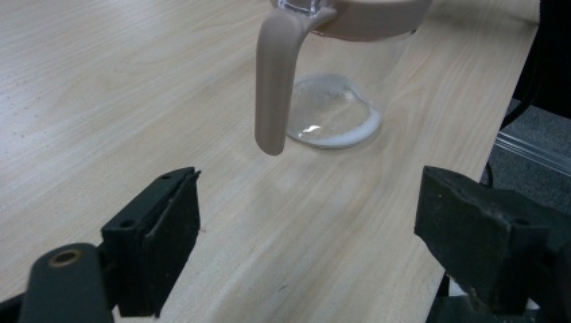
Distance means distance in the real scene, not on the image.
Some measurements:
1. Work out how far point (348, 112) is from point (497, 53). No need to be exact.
8 inches
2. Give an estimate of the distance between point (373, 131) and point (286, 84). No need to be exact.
4 inches
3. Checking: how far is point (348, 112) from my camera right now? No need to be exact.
7 inches
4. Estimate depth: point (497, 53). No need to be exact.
11 inches
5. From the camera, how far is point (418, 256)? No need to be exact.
6 inches
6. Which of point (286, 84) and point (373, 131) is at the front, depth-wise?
point (286, 84)
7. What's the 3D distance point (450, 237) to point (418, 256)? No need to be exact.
3 inches
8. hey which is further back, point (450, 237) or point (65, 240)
point (65, 240)
